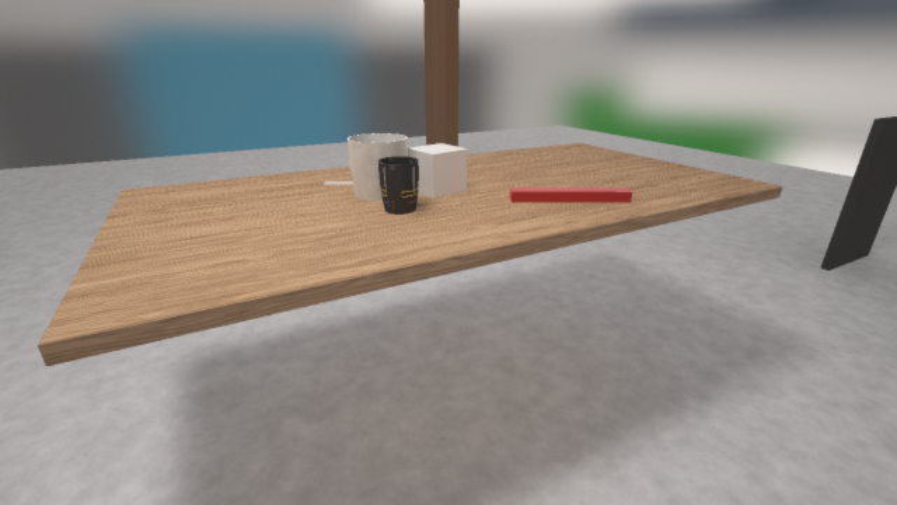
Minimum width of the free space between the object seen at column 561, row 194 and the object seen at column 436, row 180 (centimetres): 10.7
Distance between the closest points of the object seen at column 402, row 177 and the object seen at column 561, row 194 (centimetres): 19.8
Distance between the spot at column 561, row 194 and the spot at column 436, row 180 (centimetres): 26.4
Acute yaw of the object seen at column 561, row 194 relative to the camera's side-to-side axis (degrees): 0
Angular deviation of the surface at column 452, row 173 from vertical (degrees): 0
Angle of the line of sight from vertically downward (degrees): 67
